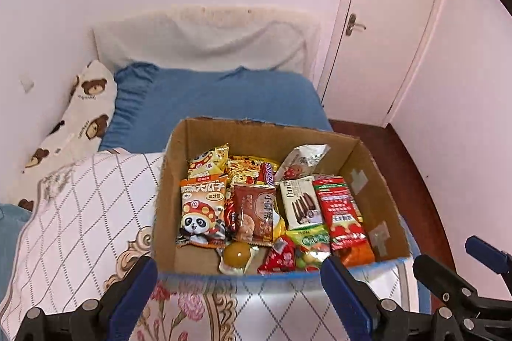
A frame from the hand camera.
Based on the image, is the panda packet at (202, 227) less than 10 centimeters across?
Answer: Yes
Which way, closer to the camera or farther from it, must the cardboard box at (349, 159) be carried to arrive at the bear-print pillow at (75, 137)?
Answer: Farther
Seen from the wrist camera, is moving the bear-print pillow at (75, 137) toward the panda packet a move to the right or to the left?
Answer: Right
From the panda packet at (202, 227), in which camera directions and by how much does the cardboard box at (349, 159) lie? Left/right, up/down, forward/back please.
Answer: Right by 28.0 centimeters, up by 11.7 centimeters, forward by 9.9 centimeters
